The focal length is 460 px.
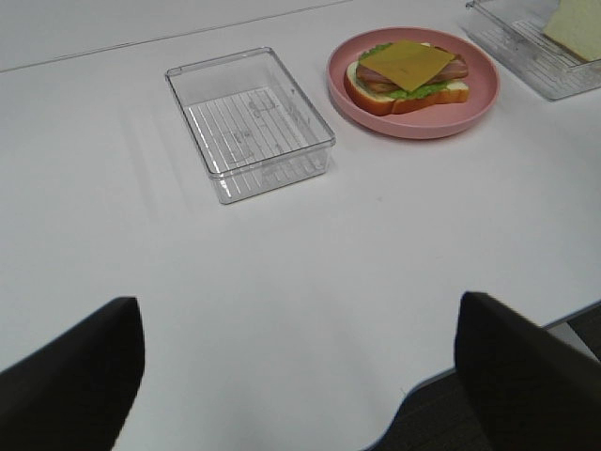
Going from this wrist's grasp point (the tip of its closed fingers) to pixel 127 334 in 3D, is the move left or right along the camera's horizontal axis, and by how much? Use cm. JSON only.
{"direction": "left", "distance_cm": 4.0}

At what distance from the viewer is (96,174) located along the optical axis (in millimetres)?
498

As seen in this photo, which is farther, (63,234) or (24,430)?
(63,234)

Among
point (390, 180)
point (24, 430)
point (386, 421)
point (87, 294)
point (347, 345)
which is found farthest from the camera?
point (390, 180)

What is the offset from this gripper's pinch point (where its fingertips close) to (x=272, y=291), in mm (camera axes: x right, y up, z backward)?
(-23, -44, -284)

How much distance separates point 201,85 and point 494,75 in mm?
356

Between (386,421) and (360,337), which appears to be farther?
(360,337)

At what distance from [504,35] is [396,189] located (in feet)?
0.981

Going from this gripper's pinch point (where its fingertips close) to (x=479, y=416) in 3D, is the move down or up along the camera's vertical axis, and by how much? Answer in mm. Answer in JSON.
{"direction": "down", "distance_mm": 18}

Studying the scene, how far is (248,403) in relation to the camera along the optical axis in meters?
0.344

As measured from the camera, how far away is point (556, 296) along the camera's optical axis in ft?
1.324

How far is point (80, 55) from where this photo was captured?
647 mm

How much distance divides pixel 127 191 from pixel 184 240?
93 millimetres

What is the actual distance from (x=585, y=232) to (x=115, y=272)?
442mm

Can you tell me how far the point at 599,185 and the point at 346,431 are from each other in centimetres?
37.0

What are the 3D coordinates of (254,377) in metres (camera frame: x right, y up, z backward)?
(-0.034, -0.132, -0.356)

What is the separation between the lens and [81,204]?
0.470m

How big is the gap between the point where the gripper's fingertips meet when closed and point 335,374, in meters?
0.258

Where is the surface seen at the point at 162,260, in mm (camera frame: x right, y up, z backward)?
(-125, -51, -426)

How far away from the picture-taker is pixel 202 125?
552mm

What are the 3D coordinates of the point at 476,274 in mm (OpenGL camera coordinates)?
(159, -63, -417)

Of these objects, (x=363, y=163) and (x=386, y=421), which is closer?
(x=386, y=421)

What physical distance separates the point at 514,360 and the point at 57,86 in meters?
0.642

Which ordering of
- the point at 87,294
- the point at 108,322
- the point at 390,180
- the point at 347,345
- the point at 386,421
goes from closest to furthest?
the point at 108,322
the point at 386,421
the point at 347,345
the point at 87,294
the point at 390,180

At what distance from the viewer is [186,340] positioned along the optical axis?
14.78 inches

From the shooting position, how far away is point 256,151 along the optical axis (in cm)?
52.2

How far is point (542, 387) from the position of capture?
0.278 ft
